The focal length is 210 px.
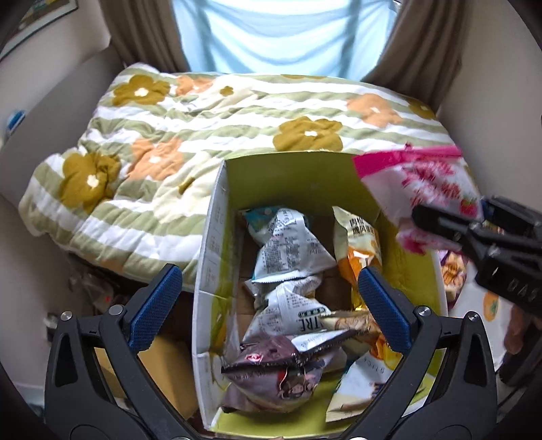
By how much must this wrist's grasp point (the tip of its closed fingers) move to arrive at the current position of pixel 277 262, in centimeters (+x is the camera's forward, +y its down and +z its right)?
(9.4, 2.5, 0.8)

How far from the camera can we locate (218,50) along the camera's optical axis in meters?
0.960

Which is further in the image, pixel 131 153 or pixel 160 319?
pixel 131 153

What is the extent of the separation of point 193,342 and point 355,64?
148.7cm

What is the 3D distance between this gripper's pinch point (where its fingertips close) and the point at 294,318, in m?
0.101

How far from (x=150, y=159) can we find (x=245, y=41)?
0.895 m

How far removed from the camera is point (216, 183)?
0.733 ft

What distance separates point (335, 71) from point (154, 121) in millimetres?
1102

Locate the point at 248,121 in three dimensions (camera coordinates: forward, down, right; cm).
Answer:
(78.0, -35.2, -8.8)

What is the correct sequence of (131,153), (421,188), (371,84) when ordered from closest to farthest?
(421,188)
(131,153)
(371,84)

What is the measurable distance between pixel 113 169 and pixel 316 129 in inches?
30.86

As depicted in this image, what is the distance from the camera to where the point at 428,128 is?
0.802 meters

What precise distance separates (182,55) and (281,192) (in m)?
1.206

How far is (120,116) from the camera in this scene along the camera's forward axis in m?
0.637

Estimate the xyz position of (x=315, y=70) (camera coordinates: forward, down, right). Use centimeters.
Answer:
(108.3, -87.5, 28.1)

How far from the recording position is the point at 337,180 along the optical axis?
278 mm

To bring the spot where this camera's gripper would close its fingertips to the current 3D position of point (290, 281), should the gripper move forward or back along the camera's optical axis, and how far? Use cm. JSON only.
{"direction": "forward", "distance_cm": 8.8}

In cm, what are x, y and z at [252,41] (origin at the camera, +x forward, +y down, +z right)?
(92.8, -98.7, -10.6)

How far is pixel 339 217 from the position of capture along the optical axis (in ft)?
0.809

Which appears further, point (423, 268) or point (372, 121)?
point (372, 121)

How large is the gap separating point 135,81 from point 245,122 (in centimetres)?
67.1

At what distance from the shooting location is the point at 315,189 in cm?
29.0

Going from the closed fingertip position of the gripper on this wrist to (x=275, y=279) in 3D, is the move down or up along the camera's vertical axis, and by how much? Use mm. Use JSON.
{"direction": "down", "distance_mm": 42}

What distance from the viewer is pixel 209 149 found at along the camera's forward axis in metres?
0.688

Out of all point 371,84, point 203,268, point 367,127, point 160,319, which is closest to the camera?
point 160,319

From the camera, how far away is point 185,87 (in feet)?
2.910
